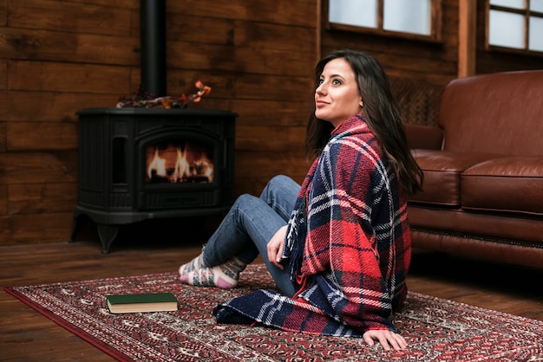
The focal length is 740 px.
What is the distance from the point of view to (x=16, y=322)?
7.09ft

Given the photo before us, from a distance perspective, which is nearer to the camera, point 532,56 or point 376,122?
point 376,122

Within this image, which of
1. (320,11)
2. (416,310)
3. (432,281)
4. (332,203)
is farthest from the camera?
(320,11)

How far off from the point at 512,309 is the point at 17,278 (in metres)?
1.82

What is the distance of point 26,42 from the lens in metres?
3.64

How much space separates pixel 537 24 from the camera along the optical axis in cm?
588

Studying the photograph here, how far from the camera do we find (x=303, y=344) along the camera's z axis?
6.13ft

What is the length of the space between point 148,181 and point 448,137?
4.79 feet

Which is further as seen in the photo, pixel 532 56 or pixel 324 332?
pixel 532 56

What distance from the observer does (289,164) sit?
4.51 m

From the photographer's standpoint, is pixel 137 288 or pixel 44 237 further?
pixel 44 237

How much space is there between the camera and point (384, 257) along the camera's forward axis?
2.00 m

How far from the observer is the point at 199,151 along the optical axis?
373 cm

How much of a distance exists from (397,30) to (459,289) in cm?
270

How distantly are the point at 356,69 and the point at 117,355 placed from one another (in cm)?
96

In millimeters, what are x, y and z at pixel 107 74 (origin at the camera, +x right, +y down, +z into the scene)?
(-850, -552, 3863)

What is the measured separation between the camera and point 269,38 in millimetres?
4383

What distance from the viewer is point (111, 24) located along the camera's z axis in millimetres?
3865

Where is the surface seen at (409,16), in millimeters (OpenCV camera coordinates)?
(953, -1138, 5121)

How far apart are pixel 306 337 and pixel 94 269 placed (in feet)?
4.63

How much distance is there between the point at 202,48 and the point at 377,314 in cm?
259

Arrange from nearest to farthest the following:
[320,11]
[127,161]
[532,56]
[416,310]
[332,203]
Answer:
[332,203]
[416,310]
[127,161]
[320,11]
[532,56]

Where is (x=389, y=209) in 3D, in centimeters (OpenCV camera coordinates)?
(31, 7, 196)
